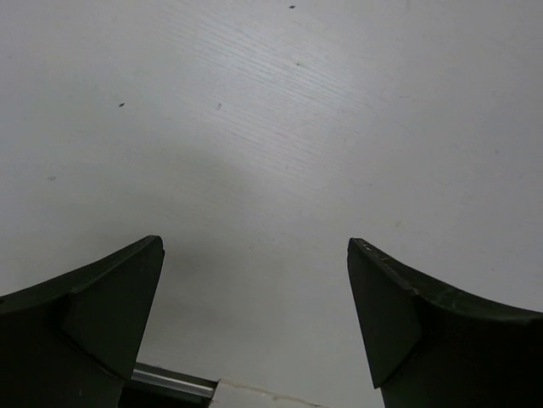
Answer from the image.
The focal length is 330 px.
What's the distance from my viewpoint to point 265,156? Use centimetres. Round it. Write numbers in words.

twenty-eight centimetres

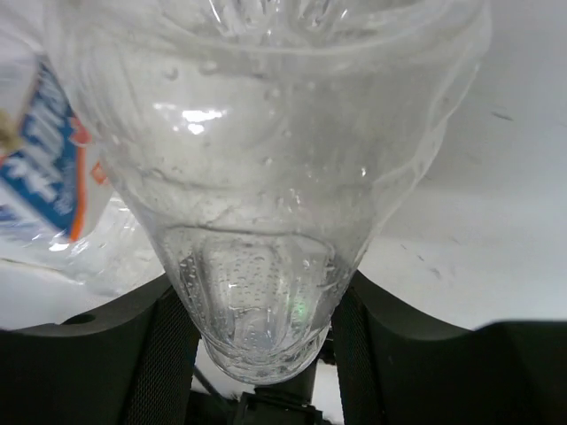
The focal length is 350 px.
What's the distance from my viewpoint to point 392,140? Use centimetres. Round it. Write numbers in words.

fourteen centimetres

